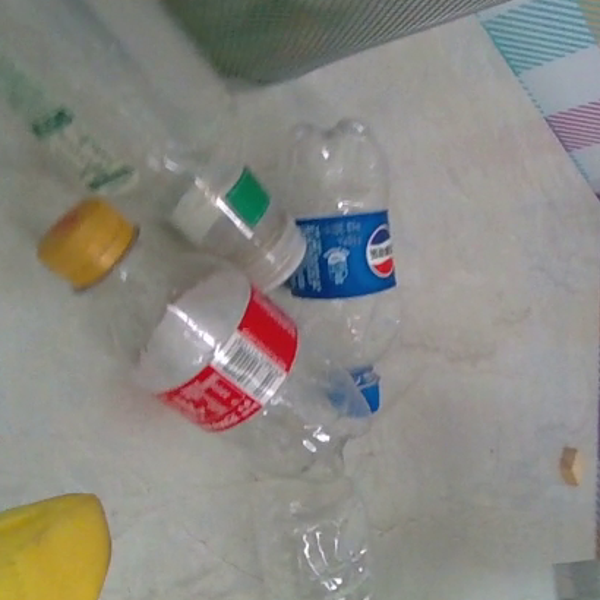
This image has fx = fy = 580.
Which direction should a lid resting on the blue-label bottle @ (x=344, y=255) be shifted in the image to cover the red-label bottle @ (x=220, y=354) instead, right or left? Left.
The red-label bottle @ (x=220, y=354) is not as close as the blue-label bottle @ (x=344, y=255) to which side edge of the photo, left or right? Right.
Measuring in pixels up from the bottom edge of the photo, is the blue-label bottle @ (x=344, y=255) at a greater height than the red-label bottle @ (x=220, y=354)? Yes.
